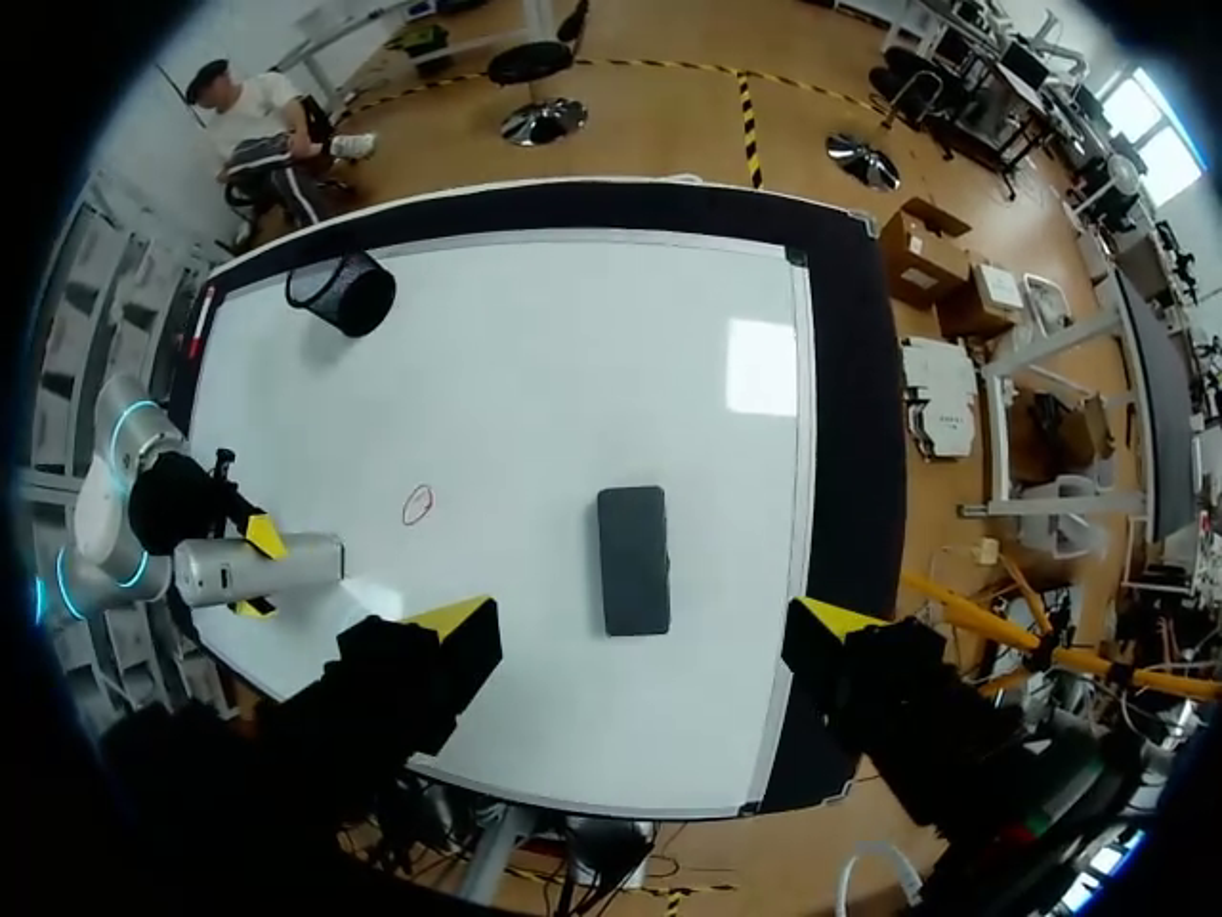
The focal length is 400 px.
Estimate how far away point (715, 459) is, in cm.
32.5
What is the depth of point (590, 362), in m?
0.336
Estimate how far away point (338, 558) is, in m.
0.316
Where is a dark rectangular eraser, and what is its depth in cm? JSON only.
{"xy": [634, 558], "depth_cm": 28.4}
